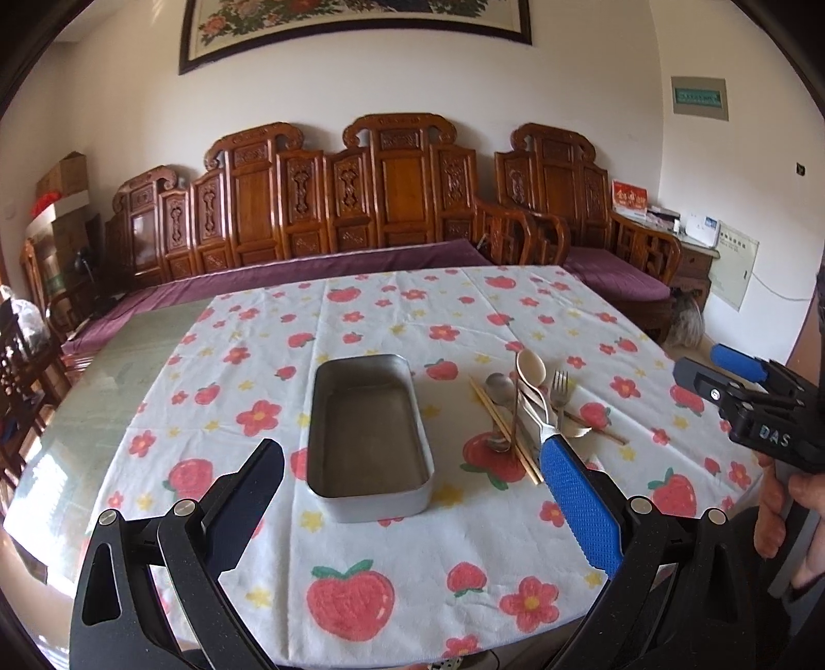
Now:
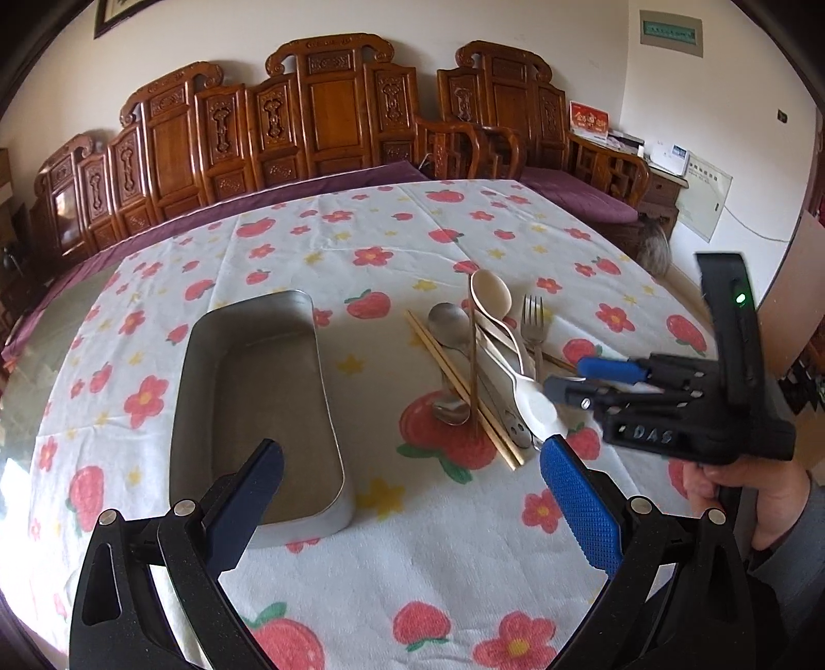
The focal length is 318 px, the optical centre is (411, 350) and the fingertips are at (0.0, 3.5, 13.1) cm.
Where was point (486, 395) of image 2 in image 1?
[522, 436]
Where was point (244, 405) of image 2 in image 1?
[350, 431]
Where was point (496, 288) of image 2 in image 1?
[535, 364]
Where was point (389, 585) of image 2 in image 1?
[447, 550]
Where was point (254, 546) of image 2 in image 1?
[353, 521]
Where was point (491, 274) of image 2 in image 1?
[532, 354]
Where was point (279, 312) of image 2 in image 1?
[382, 369]
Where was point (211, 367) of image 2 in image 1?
[322, 402]
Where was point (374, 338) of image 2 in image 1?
[446, 394]
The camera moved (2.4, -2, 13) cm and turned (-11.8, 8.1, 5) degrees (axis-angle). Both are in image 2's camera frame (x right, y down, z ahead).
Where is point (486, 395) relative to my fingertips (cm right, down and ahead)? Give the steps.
In image 1: (522, 436)
Lens distortion: too large to triangulate
Estimated depth ~ 26.6 cm
Right of the camera = (x - centre x) * depth / focal length = (486 - 411) * 26.6 / 318 = 6.3 cm
Down from the camera = (y - centre y) * depth / focal length = (395 - 350) * 26.6 / 318 = 3.8 cm
From the fingertips = (right, down, depth) - fingertips = (6.3, 3.8, 26.6) - (0.0, 3.5, 13.1) = (6.3, 0.3, 13.5) cm
Between the fingers? no
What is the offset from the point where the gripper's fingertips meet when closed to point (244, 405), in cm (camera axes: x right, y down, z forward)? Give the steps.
In image 1: (350, 431)
Lens distortion: too large to triangulate
Estimated depth ~ 25.2 cm
Right of the camera ~ -15.0 cm
Down from the camera ~ 4.9 cm
From the fingertips = (right, down, depth) - fingertips = (-15.0, 4.9, 25.2) - (0.0, 3.5, 13.1) = (-15.0, 1.4, 12.1) cm
Between the fingers? no
